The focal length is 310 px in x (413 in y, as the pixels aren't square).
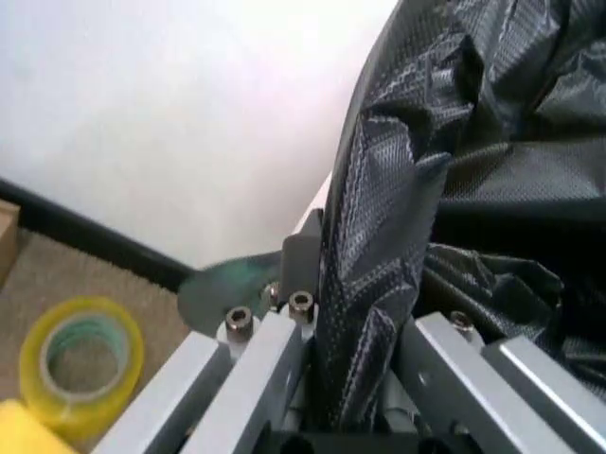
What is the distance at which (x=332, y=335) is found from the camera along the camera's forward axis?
0.273ft

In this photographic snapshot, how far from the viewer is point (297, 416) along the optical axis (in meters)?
0.087

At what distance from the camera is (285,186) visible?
415mm

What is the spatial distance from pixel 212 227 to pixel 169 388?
1.279 feet

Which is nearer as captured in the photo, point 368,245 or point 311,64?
point 368,245

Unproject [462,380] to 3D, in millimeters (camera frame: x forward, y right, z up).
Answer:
(66, 35, -25)

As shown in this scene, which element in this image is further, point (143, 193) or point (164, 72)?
point (143, 193)

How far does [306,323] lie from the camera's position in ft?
0.304

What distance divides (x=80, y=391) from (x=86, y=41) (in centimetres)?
30.0

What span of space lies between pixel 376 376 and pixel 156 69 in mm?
347

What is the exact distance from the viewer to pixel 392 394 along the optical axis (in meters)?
0.087

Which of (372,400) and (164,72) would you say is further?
(164,72)

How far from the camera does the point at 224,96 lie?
0.351m

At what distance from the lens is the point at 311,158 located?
15.49 inches

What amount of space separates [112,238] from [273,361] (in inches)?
17.88

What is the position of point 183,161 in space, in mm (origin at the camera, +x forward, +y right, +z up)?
(389, -150, 65)

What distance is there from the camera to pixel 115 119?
35.9 cm
